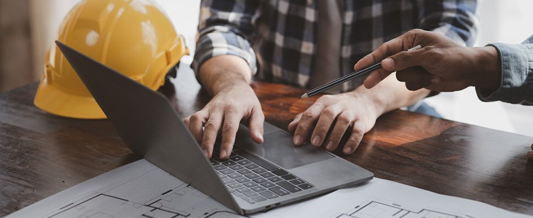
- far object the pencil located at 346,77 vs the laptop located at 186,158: The pencil.
